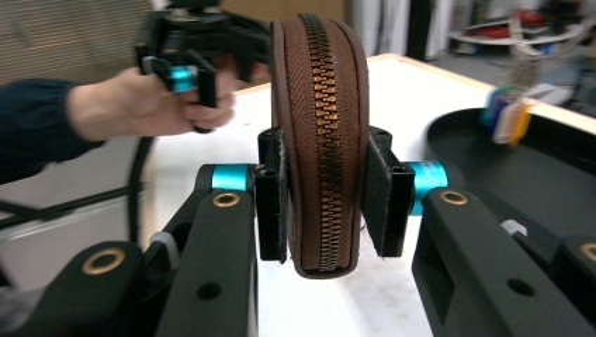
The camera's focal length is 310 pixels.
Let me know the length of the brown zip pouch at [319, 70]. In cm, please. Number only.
9.0
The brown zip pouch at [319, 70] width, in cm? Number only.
2.6
